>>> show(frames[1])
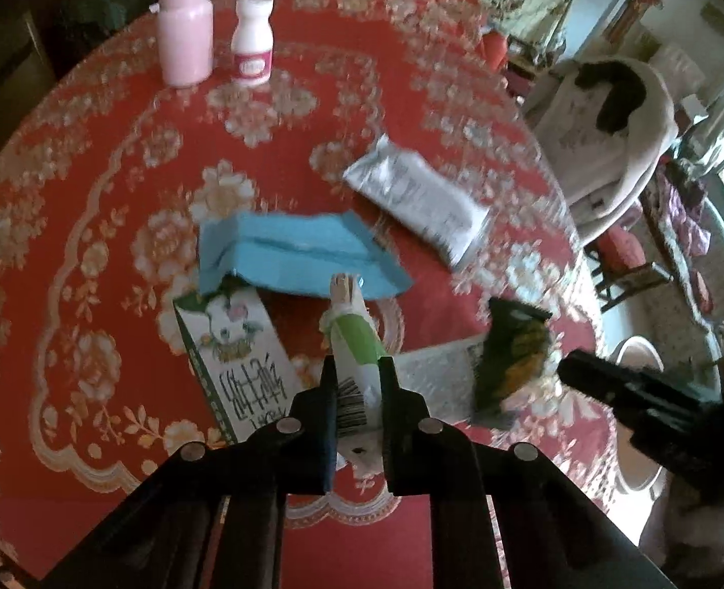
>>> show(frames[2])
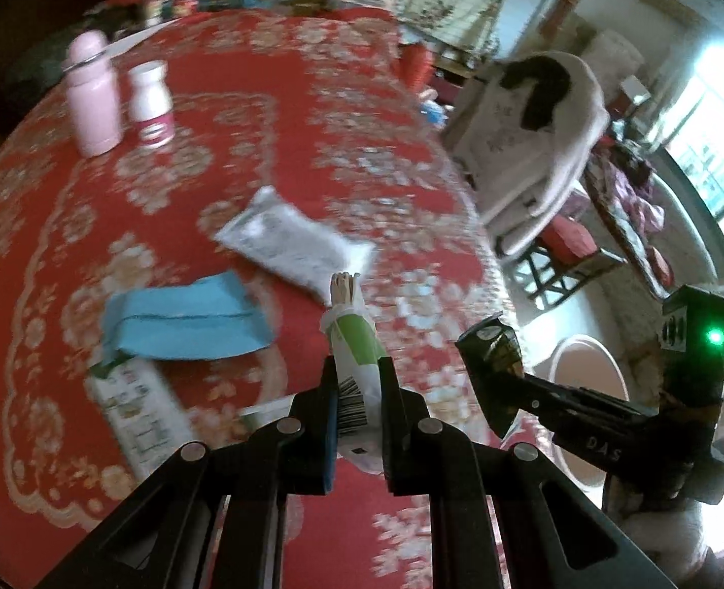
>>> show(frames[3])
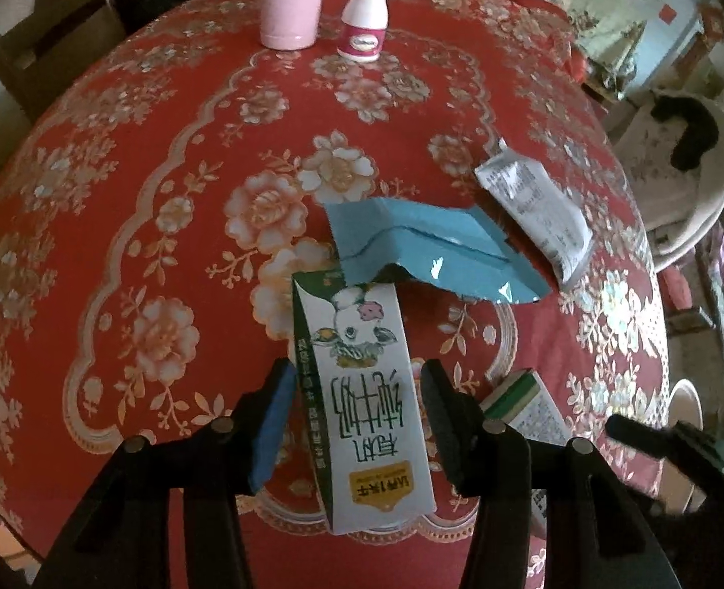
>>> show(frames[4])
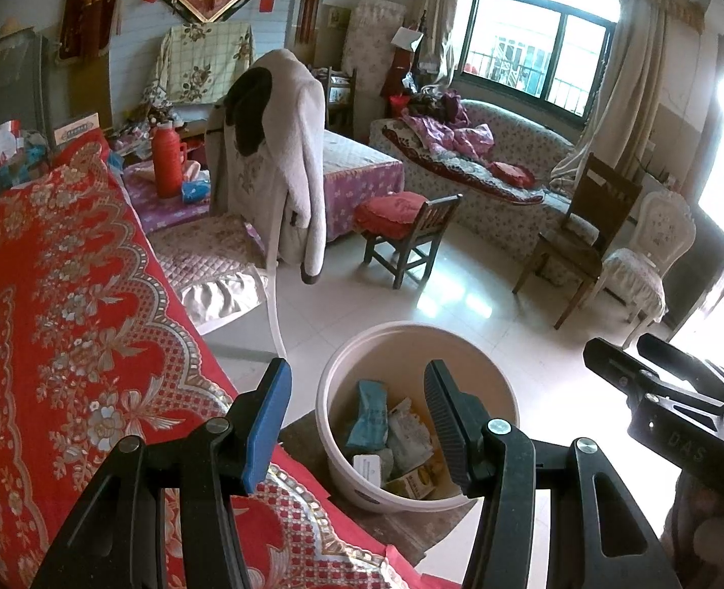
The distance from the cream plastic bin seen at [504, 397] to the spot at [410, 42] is 3251 mm.
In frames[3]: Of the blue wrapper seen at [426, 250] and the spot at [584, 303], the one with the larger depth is the spot at [584, 303].
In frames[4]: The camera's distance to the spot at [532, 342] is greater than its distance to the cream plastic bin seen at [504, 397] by 1102 mm.
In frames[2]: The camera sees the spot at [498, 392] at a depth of 188 mm.
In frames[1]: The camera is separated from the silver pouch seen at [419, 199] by 235 mm.
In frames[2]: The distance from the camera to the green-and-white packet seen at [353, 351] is 109 mm.
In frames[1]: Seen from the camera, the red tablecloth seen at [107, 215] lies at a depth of 191 mm.
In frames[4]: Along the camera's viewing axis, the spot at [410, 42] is 2308 mm out.
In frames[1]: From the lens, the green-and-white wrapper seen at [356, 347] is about 110 mm away.
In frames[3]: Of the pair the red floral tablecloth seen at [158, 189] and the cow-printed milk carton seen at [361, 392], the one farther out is the red floral tablecloth.
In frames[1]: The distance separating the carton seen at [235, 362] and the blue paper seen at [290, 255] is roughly 65 mm.
